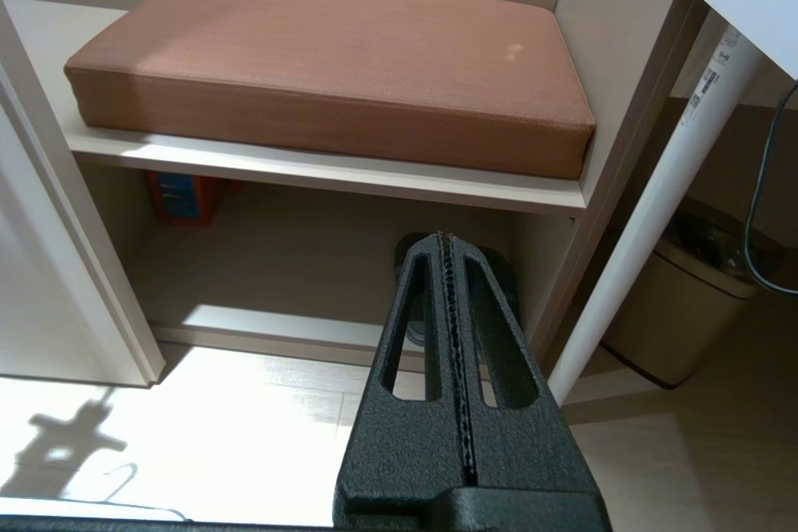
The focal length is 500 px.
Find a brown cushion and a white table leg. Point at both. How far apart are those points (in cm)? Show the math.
Brown cushion: pixel (432, 81), depth ≈ 66.0 cm
White table leg: pixel (733, 64), depth ≈ 43.6 cm
Offset across the image ≈ 25.8 cm
Depth offset = 66.0 − 43.6 = 22.4 cm
Straight-line distance = √(offset across the image² + depth offset²) = √(25.8² + 22.4²) = 34.2 cm
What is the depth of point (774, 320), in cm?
111.2
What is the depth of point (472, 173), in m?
0.681
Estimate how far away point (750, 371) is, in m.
1.019
